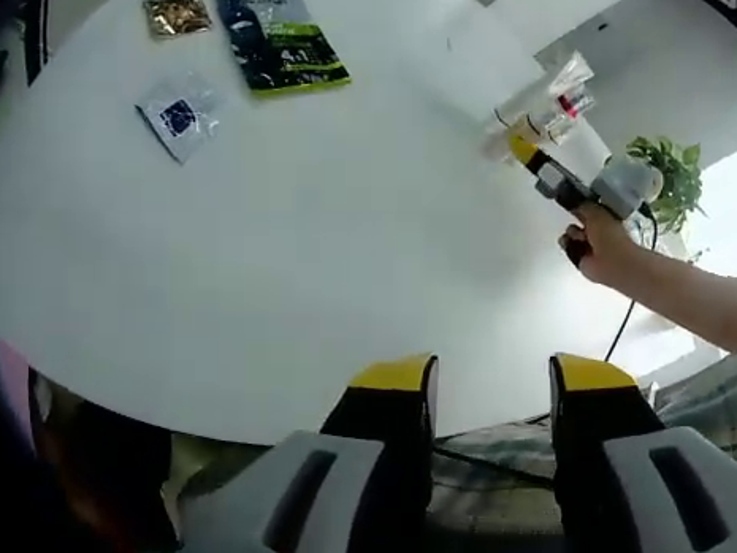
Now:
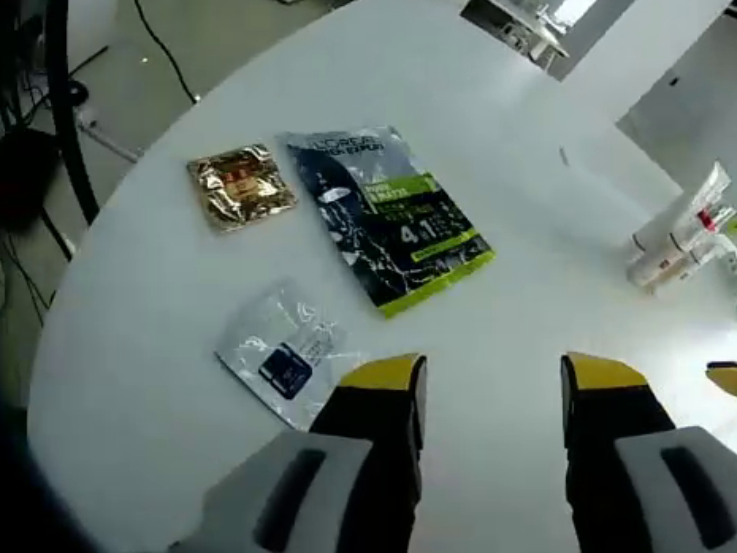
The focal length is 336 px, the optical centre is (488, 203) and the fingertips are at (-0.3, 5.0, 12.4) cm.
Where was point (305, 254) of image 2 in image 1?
[211, 57]
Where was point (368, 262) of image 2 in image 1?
[253, 64]
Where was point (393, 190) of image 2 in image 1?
[284, 29]
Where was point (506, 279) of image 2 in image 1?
[360, 101]
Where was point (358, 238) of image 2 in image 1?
[250, 51]
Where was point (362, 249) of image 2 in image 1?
[250, 57]
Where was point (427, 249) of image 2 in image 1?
[298, 65]
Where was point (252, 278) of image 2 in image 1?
[171, 66]
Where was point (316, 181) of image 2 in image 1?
[230, 16]
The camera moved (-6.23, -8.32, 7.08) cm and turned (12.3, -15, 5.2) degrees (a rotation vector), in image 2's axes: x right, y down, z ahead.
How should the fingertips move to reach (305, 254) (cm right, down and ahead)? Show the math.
In image 1: (211, 57)
Lens distortion: too large to triangulate
Estimated depth ≈ 17.6 cm
Right of the camera ≈ -10.9 cm
Down from the camera ≈ 3.0 cm
Offset = (right, down, depth) - fingertips = (-10.9, 3.0, 17.6) - (-0.3, 5.0, 12.4) = (-10.6, -2.0, 5.2) cm
Would the fingertips close on that exact spot? no
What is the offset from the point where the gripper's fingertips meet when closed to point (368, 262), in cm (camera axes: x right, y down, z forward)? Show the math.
In image 1: (253, 64)
Lens distortion: too large to triangulate
Estimated depth ≈ 19.9 cm
Right of the camera ≈ -7.6 cm
Down from the camera ≈ 3.7 cm
Offset = (right, down, depth) - fingertips = (-7.6, 3.7, 19.9) - (-0.3, 5.0, 12.4) = (-7.3, -1.3, 7.5) cm
Would the fingertips close on that exact spot? no
